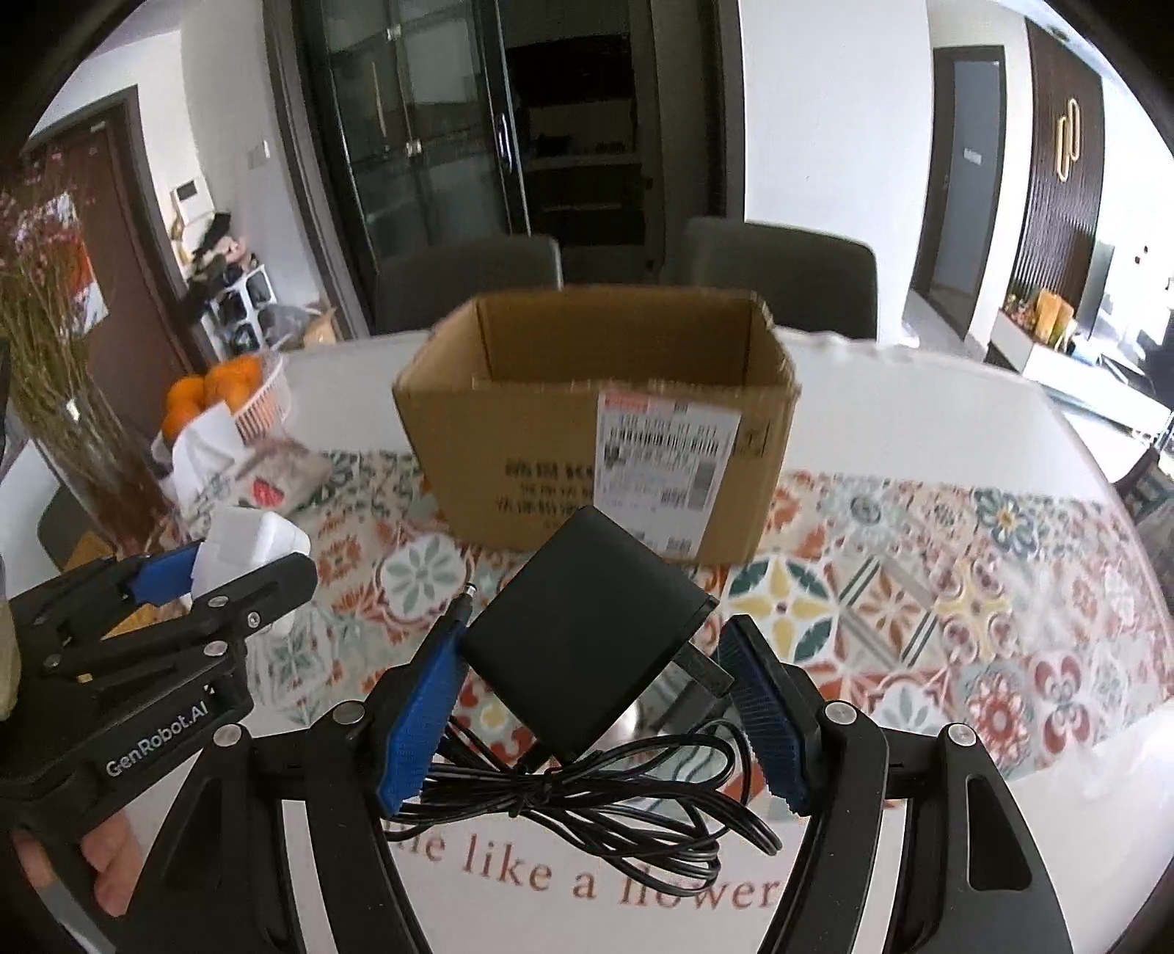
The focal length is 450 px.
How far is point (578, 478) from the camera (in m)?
0.28
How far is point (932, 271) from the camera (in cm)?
243.4
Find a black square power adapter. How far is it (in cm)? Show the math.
Location: (587, 632)
Opposite edges: (518, 572), (645, 689)
Span in the image = sqrt((645 - 518)**2 + (689 - 572)**2) = 173 px
True span ~ 4.0 cm
Distance = focal length * true span / span in the image = 450 * 4.0 / 173 = 10.4 cm
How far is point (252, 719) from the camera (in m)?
0.26
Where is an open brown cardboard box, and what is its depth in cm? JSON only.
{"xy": [602, 448], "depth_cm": 25.4}
